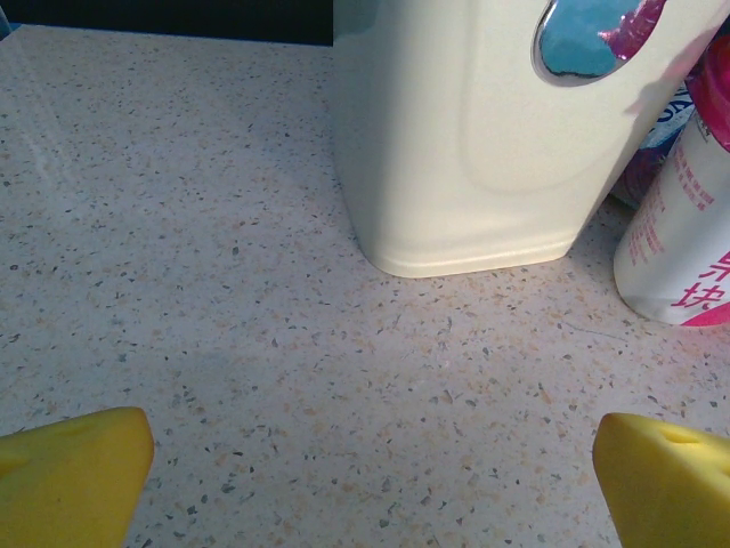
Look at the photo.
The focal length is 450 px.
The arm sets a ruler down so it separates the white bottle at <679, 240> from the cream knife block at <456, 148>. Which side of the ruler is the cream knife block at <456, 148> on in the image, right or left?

Left

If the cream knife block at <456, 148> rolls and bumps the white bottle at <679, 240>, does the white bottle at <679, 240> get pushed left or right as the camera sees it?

Right

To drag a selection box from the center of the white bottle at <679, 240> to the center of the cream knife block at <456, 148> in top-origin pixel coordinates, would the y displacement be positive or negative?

Negative

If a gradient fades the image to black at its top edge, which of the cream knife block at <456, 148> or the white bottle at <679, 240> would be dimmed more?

The cream knife block

